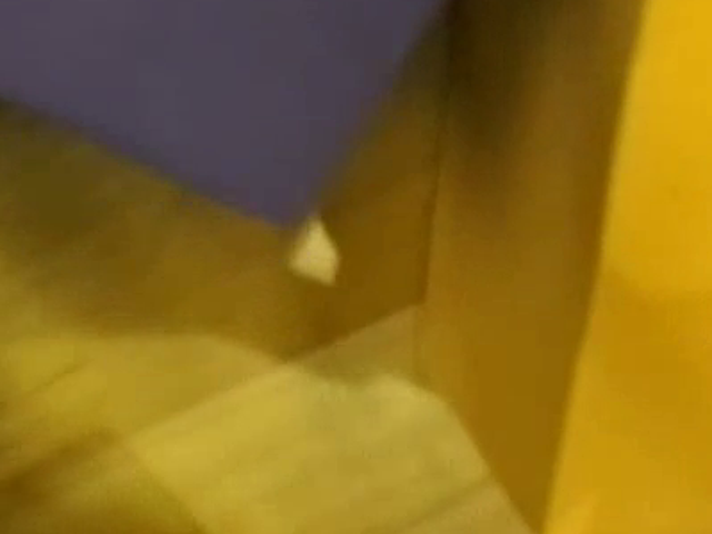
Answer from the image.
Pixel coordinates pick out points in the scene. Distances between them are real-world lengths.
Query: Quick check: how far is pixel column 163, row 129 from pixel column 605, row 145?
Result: 3.3 cm
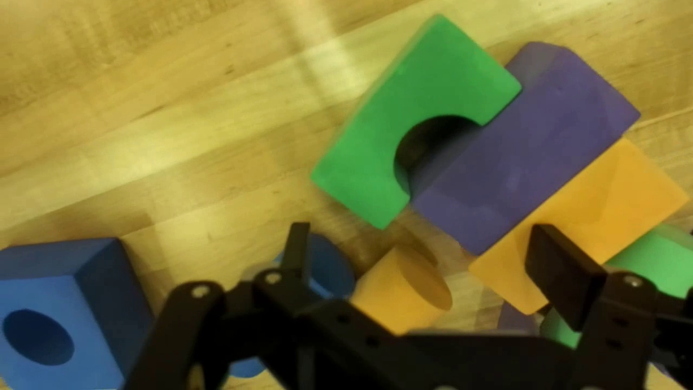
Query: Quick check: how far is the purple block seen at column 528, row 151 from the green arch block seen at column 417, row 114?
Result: 4.1 cm
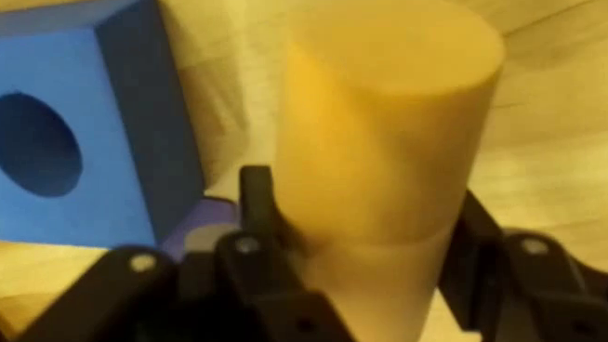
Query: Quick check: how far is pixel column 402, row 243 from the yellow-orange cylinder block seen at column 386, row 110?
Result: 3.1 cm
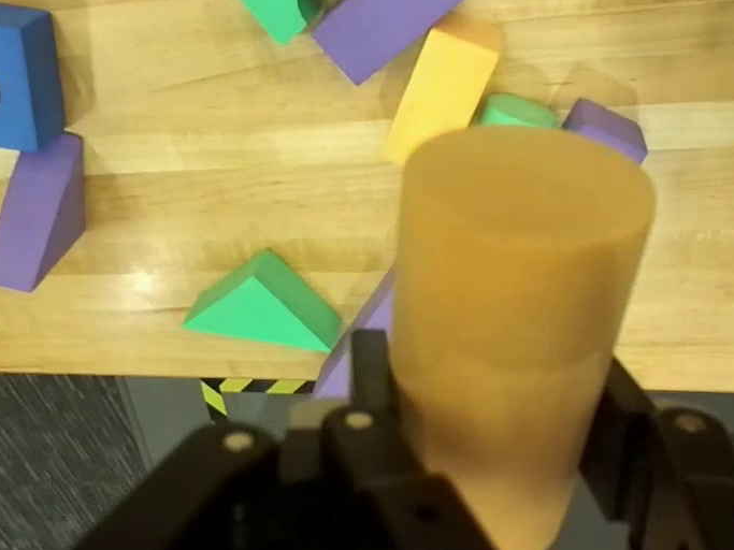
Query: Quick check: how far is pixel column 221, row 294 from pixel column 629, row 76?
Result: 28.3 cm
